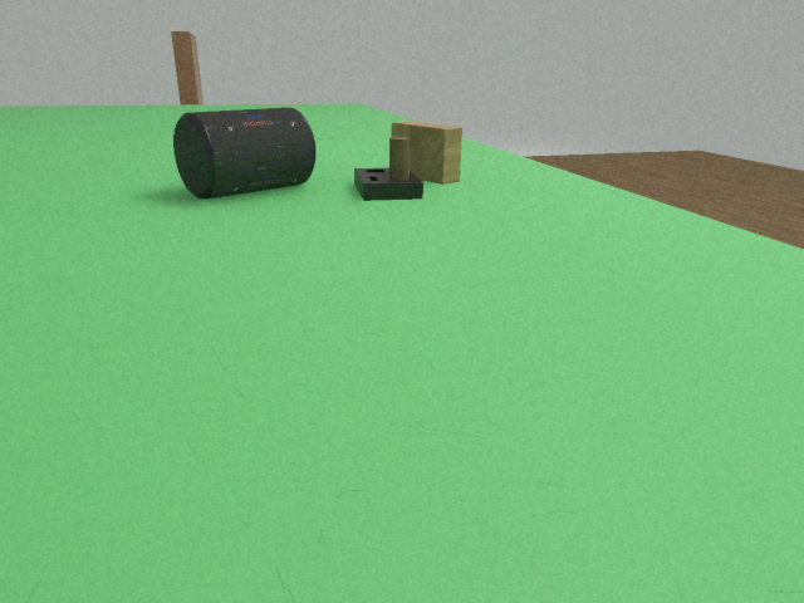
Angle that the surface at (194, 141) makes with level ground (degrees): 90 deg
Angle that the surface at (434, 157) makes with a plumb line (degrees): 0 deg
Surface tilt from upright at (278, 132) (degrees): 31 deg
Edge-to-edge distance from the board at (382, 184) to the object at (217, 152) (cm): 4 cm
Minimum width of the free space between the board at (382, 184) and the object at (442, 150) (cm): 2 cm
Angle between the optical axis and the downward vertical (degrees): 67 deg
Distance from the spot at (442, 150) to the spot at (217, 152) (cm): 22 cm
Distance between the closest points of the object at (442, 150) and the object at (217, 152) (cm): 11 cm
